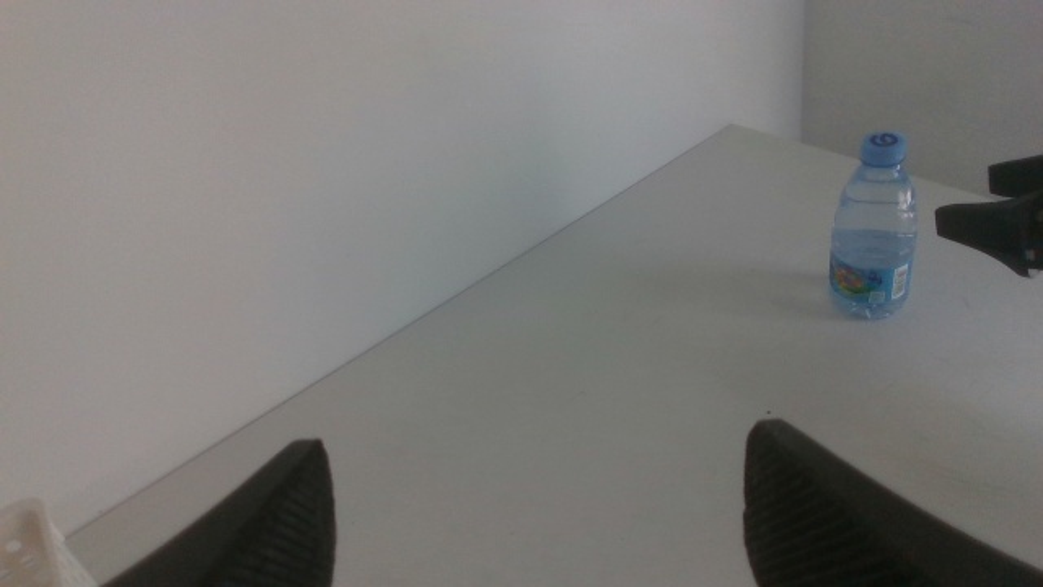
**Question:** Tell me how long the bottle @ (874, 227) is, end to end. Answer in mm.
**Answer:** Around 157 millimetres

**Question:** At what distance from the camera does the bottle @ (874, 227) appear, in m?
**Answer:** Around 0.589 metres

